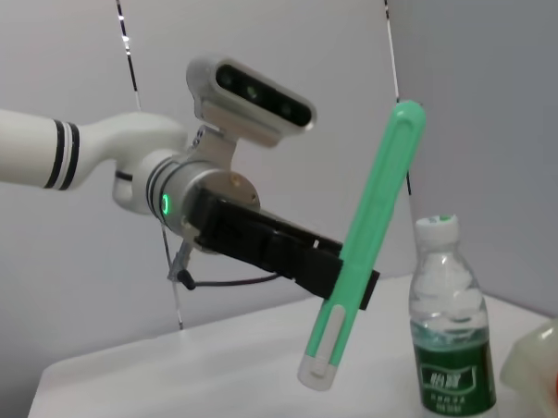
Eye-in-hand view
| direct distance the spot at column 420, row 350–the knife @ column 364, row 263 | 146 millimetres. |
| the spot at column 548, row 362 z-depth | 486 millimetres. |
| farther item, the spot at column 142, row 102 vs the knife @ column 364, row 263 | The spot at column 142, row 102. |
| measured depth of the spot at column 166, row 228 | 838 millimetres. |
